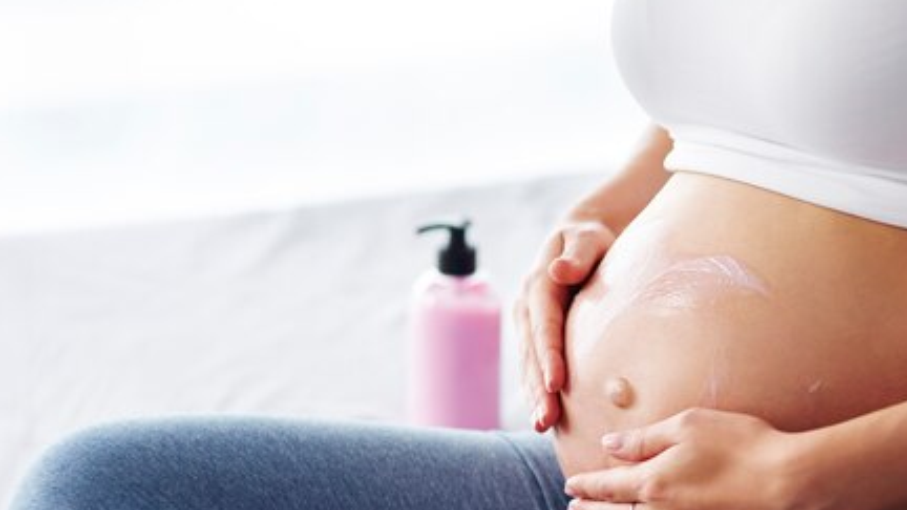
- Determine the physical width of the pink lotion bottle at [454, 341]. Give it in metres. Digits only.
= 0.08
- Need to know how long the pink lotion bottle at [454, 341] is before moving on. Give it in metres. Digits only.
= 0.17
